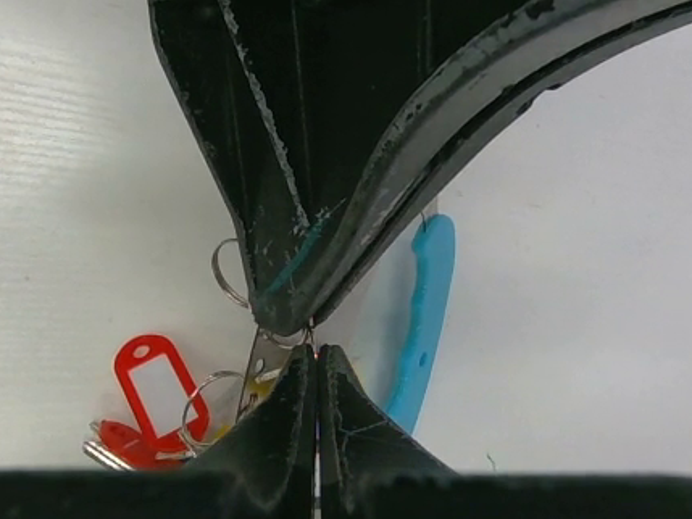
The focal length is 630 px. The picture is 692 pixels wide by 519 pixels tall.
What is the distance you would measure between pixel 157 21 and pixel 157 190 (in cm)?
11.2

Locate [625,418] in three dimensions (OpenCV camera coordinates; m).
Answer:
(0.143, 0.082, 0.322)

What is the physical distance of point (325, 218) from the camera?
12.3 centimetres

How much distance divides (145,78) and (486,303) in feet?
0.56

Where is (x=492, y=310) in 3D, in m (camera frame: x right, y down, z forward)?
(0.067, 0.023, 0.289)

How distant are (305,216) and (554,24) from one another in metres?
0.07

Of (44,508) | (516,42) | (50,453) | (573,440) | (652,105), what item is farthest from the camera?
(652,105)

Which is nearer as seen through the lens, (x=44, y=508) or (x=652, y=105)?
(x=44, y=508)

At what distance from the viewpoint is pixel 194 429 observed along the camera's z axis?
227 millimetres

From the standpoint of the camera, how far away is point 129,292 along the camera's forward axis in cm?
22.1

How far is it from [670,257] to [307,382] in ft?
0.95

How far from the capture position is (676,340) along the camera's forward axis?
0.34 m

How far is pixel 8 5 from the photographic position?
0.21 metres

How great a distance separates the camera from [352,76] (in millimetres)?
108

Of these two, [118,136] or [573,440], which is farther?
[573,440]

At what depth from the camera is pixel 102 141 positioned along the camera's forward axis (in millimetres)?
219

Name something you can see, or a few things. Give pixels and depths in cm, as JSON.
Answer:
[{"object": "bright blue sleeve", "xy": [421, 319], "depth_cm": 26.8}]

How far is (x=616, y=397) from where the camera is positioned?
1.052 feet
